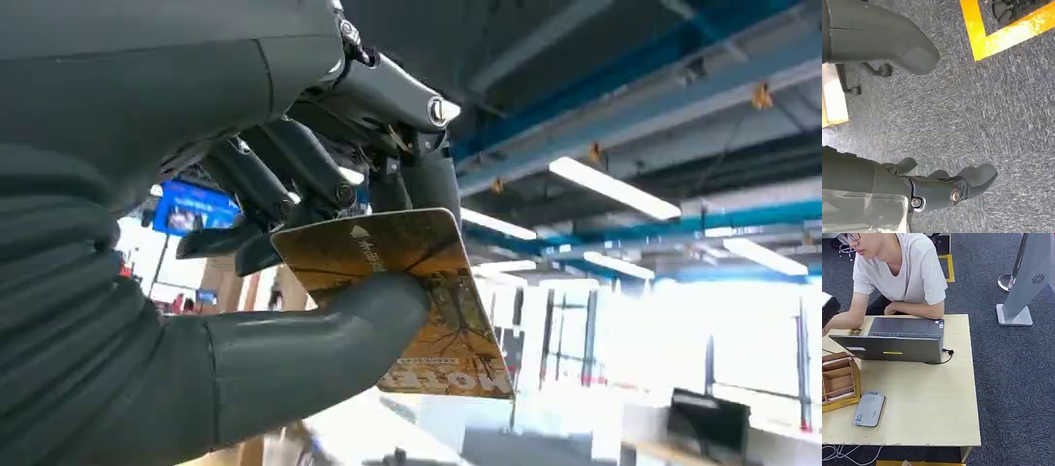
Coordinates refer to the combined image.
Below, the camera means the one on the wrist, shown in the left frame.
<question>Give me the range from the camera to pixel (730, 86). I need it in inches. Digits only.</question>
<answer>76.3</answer>
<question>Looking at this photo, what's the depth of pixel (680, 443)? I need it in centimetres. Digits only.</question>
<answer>238.1</answer>
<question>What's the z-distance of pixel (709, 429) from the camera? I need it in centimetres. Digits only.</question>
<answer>223.2</answer>
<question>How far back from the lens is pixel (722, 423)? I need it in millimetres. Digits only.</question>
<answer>2167</answer>
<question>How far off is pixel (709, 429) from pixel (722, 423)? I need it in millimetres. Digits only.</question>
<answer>91</answer>
